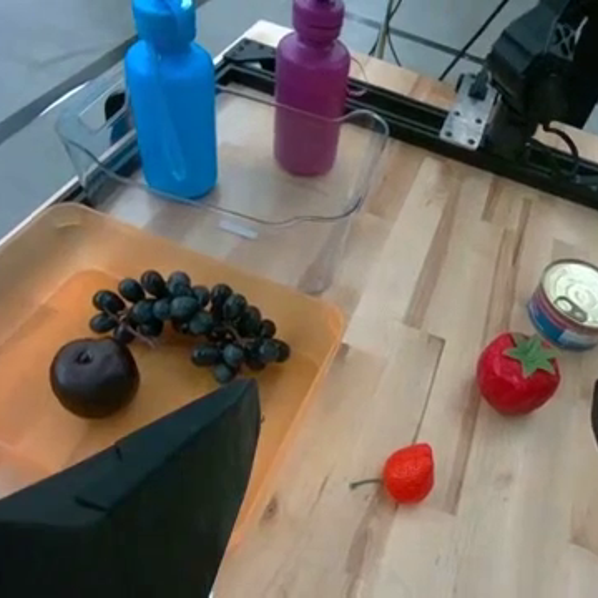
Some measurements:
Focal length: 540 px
Left or right: where is the strawberry at (519, 379) relative to the jaws?
right
how much further does the gripper need to advance to be level with the strawberry at (519, 379)
[meters] No need to be exact. Leave out the unit.
0.28
How far is the fingertip position from the dark round fruit at (95, 376) (meters)? No need to be exact. Leave out the unit.
0.32
